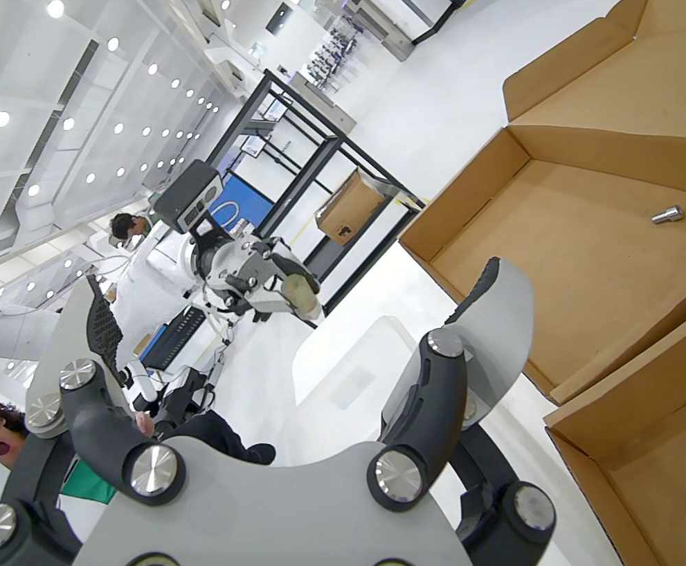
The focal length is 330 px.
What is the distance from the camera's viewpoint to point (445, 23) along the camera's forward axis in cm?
387.1

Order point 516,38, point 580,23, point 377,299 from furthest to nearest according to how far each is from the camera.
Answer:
point 516,38, point 580,23, point 377,299

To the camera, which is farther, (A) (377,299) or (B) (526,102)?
(A) (377,299)

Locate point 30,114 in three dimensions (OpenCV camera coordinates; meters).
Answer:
(-3.560, -1.895, 3.050)

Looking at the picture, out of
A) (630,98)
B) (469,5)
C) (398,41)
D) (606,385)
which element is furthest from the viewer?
(398,41)

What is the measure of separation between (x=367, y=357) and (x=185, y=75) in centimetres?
632.3

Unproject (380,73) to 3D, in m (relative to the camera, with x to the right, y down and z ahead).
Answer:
(0.511, -2.964, 4.636)

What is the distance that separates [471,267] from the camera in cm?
47.3

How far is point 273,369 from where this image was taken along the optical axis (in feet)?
7.85

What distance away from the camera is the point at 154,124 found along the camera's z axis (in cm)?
503.7

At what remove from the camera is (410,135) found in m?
2.74

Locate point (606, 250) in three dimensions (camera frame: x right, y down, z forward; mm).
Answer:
(250, -30, 347)

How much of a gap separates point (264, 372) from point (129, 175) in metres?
4.77

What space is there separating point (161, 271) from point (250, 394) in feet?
7.36

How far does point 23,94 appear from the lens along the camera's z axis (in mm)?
2812

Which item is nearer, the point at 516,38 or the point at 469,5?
the point at 516,38

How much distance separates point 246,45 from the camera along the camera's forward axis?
486.0 centimetres

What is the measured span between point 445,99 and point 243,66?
3.93 meters

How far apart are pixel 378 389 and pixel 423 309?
12.7cm

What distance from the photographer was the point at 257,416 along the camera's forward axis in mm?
2186

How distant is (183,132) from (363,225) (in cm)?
529.2

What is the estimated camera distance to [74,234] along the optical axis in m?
4.67
